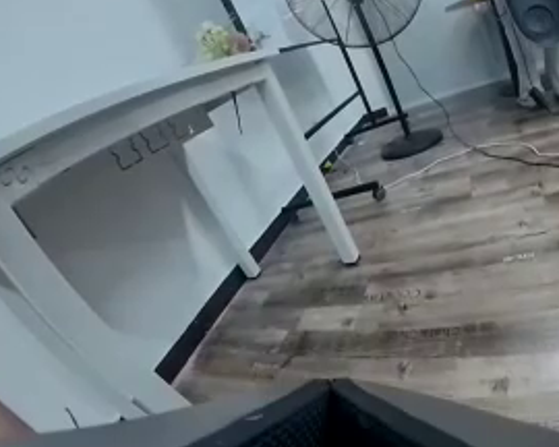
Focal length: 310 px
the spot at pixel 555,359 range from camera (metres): 0.45
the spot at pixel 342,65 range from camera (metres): 2.94
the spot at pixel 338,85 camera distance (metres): 2.78
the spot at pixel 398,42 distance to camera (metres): 2.68
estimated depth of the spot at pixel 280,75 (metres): 2.04
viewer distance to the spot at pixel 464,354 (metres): 0.59
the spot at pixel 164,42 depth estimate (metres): 1.36
